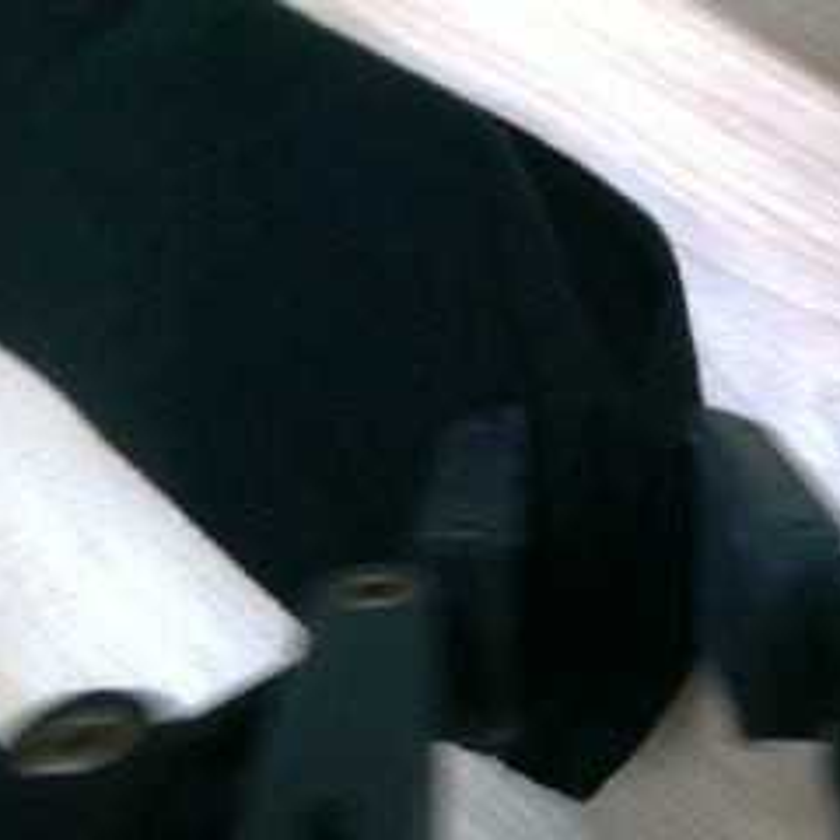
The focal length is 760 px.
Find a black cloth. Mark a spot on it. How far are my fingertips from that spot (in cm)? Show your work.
Where the fingertips would meet: at (597, 463), depth: about 11.2 cm
Black cloth: at (299, 267), depth: about 12.8 cm
Ahead = object depth - fingertip depth = 12.8 - 11.2 = 1.6 cm
Right of the fingertips: about -4.9 cm
Down from the fingertips: about -3.2 cm
Total distance = sqrt(ahead^2 + right^2 + down^2) = sqrt(1.6^2 + (-4.9)^2 + (-3.2)^2) = 6.1 cm
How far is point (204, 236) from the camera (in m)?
0.14
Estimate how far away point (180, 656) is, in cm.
12.7
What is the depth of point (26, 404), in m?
0.14
